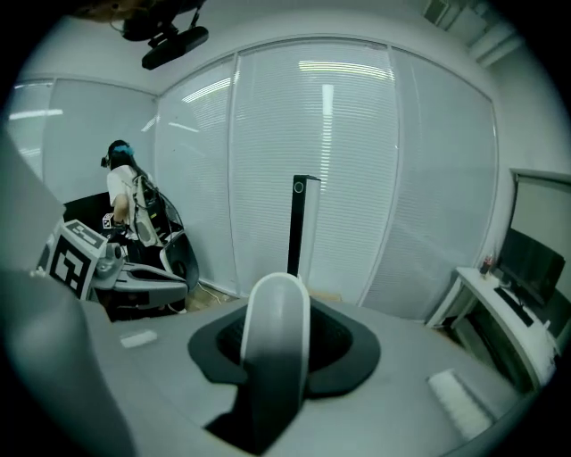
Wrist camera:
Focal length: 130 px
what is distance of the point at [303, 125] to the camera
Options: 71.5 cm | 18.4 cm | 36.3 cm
71.5 cm
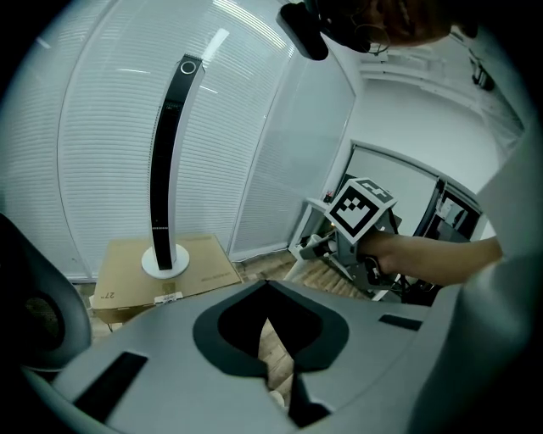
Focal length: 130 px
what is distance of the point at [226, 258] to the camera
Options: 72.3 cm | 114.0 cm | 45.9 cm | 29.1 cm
72.3 cm
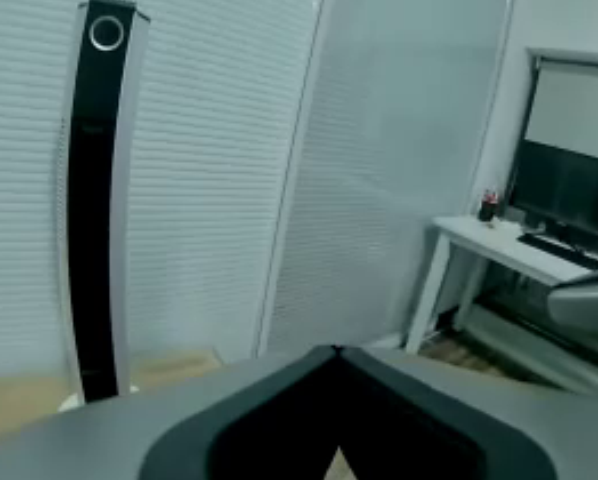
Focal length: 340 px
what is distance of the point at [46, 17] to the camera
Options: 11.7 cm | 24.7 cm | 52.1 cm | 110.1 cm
52.1 cm
